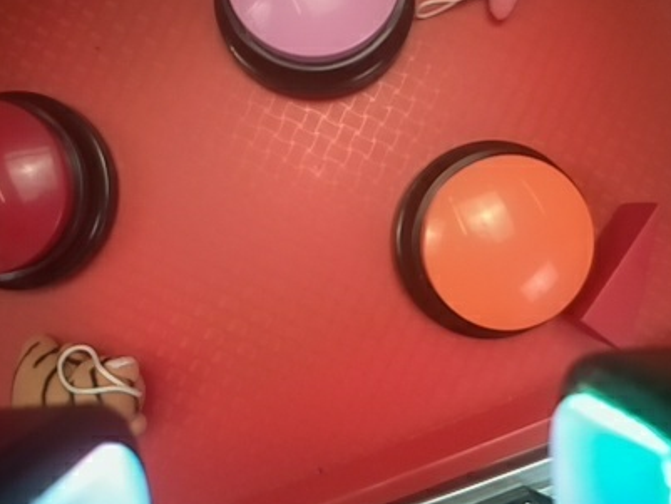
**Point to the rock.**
Not in the image.

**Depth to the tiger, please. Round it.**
22 cm.

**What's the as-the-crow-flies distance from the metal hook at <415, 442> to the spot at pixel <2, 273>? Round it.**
Not in frame.

